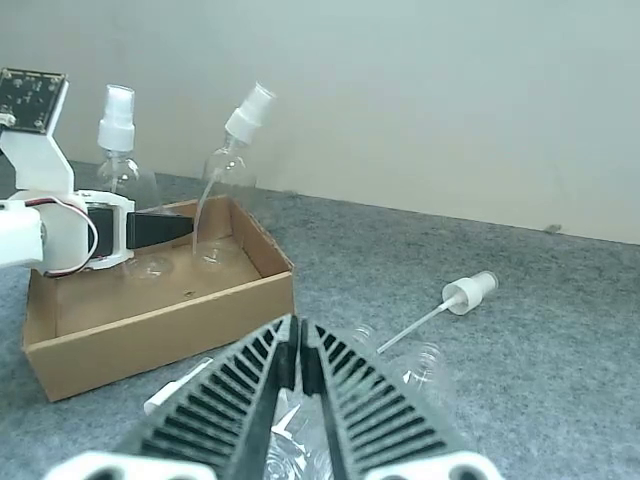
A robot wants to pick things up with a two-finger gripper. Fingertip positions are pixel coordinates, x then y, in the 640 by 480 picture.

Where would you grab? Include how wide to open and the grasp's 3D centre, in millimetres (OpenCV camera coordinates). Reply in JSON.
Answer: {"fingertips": [[424, 293], [462, 325]], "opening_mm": 40, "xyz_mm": [77, 47, 313]}

